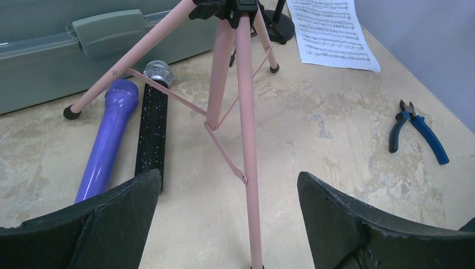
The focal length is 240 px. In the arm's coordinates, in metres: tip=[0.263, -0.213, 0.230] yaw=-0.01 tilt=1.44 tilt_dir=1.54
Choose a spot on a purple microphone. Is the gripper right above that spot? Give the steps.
Purple microphone: at (122, 92)
Spot straight below the gripper: (207, 242)
Error right in the image ≈ -0.149 m
Error up in the image ≈ 0.200 m
Image right, in the arm's axes = (cos(yaw), sin(yaw)) = (cos(-0.01), sin(-0.01)) = (1.000, -0.010)
Image up, in the arm's axes = (-sin(yaw), cos(yaw)) = (0.010, 1.000)
Move = error right × image right + error up × image up = -0.149 × (1.000, -0.010) + 0.200 × (0.010, 1.000) = (-0.147, 0.201) m
Target = tip + move = (0.263, -0.213) + (-0.147, 0.201) = (0.116, -0.012) m
Distance to move = √((-0.147)² + 0.201²) = 0.249 m
Lined up (within 0.02 m)? 0.249 ≥ 0.02, so no
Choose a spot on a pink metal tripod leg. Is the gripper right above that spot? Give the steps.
Pink metal tripod leg: at (243, 36)
Spot straight below the gripper: (207, 242)
Error right in the image ≈ 0.006 m
Error up in the image ≈ 0.119 m
Image right, in the arm's axes = (cos(yaw), sin(yaw)) = (cos(-0.01), sin(-0.01)) = (1.000, -0.010)
Image up, in the arm's axes = (-sin(yaw), cos(yaw)) = (0.010, 1.000)
Move = error right × image right + error up × image up = 0.006 × (1.000, -0.010) + 0.119 × (0.010, 1.000) = (0.007, 0.119) m
Target = tip + move = (0.263, -0.213) + (0.007, 0.119) = (0.270, -0.094) m
Distance to move = √(0.007² + 0.119²) = 0.119 m
Lined up (within 0.02 m)? 0.119 ≥ 0.02, so no
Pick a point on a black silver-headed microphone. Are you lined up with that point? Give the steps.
Black silver-headed microphone: at (157, 70)
Spot straight below the gripper: (207, 242)
Error right in the image ≈ -0.107 m
Error up in the image ≈ 0.254 m
Image right, in the arm's axes = (cos(yaw), sin(yaw)) = (cos(-0.01), sin(-0.01)) = (1.000, -0.010)
Image up, in the arm's axes = (-sin(yaw), cos(yaw)) = (0.010, 1.000)
Move = error right × image right + error up × image up = -0.107 × (1.000, -0.010) + 0.254 × (0.010, 1.000) = (-0.104, 0.255) m
Target = tip + move = (0.263, -0.213) + (-0.104, 0.255) = (0.159, 0.042) m
Distance to move = √((-0.104)² + 0.255²) = 0.275 m
Lined up (within 0.02 m)? 0.275 ≥ 0.02, so no
